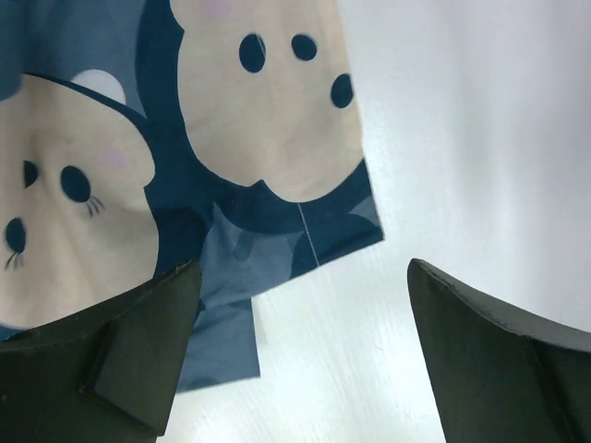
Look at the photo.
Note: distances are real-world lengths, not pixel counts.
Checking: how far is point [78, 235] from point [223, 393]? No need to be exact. 143 millimeters.
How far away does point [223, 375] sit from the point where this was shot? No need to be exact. 240 millimeters.
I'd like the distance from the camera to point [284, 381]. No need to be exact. 263 millimeters.
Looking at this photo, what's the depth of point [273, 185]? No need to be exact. 214 millimeters.
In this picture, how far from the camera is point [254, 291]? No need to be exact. 232 millimeters.
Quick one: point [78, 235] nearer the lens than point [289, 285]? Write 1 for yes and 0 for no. 1
